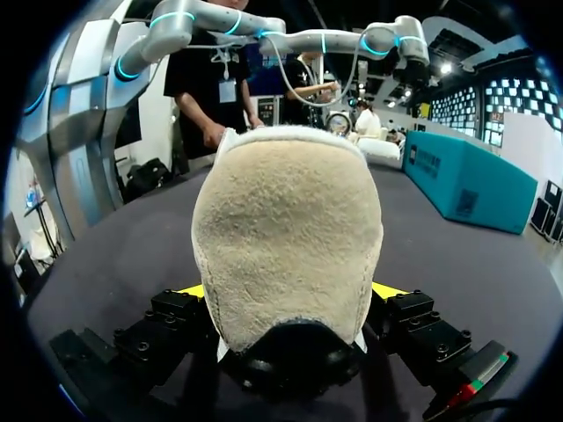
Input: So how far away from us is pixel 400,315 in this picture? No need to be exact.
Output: About 6 cm.
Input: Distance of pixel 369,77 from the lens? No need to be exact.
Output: About 448 cm.
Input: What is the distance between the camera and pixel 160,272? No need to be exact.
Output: About 15 cm.
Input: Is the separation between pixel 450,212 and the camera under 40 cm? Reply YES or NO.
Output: YES.
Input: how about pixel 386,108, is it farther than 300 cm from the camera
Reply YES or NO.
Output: YES.
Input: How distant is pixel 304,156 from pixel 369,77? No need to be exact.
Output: About 684 cm.
